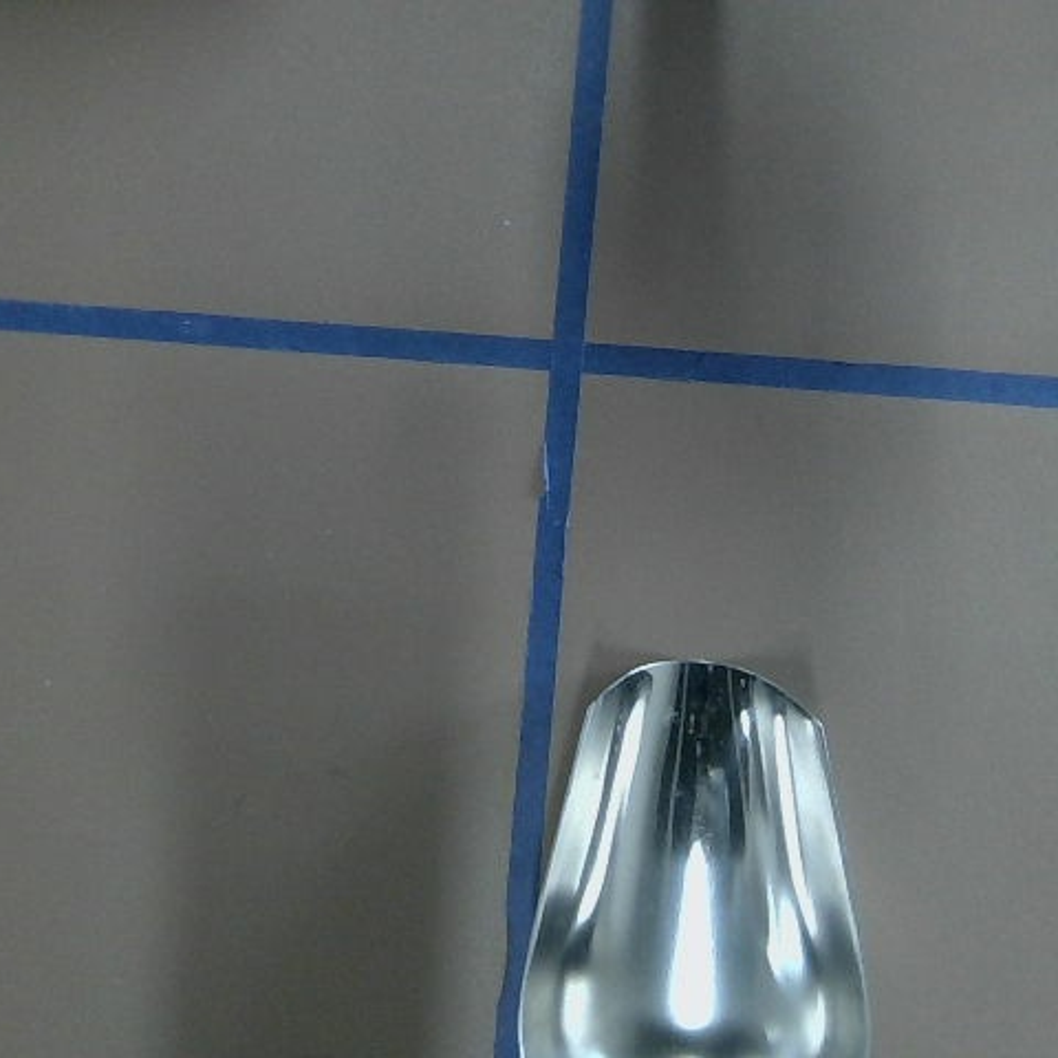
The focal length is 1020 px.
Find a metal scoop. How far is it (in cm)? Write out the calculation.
Pixel: (706, 884)
Edges: (547, 859), (843, 859)
Size in pixels = 843 - 547 = 296 px
Actual size ≈ 9.2 cm
Distance from the camera = focal length · actual size / size in pixels = 1020 · 9.2 / 296 = 31.7 cm
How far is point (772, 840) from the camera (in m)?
0.311
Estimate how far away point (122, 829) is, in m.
0.332
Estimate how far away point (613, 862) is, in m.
0.312
